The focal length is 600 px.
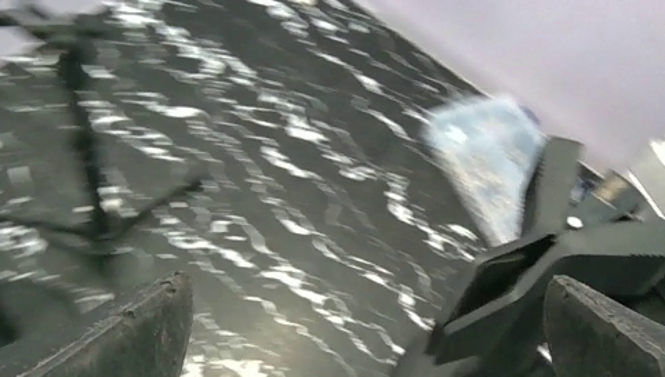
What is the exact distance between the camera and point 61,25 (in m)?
0.37

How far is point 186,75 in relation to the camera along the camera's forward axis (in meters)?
0.72

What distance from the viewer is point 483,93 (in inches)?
32.48

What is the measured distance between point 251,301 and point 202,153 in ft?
0.59

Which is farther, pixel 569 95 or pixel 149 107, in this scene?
pixel 569 95

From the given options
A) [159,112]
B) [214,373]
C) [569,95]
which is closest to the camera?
[214,373]

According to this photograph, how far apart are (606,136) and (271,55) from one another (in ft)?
1.50

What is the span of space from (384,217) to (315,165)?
0.328 feet

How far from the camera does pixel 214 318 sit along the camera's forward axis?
1.874ft

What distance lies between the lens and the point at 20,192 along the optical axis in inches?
23.58

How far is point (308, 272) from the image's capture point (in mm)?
617

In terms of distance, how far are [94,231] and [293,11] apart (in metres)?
0.41

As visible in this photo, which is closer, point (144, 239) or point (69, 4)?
point (144, 239)

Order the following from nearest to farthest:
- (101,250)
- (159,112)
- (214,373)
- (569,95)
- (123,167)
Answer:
(214,373) < (101,250) < (123,167) < (159,112) < (569,95)

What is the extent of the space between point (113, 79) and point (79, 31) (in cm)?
34.2

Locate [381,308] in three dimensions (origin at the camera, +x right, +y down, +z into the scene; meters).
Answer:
(0.052, 0.125, 0.613)

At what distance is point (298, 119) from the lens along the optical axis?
0.72m

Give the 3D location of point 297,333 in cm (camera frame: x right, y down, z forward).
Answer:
(-3.3, 14.1, 57.9)

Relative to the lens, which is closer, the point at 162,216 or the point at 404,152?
the point at 162,216

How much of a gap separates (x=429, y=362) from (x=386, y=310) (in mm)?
234

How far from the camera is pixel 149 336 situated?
12.4 centimetres

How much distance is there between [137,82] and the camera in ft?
2.31

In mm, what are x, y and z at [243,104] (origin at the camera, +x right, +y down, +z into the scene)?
(-103, -99, 719)
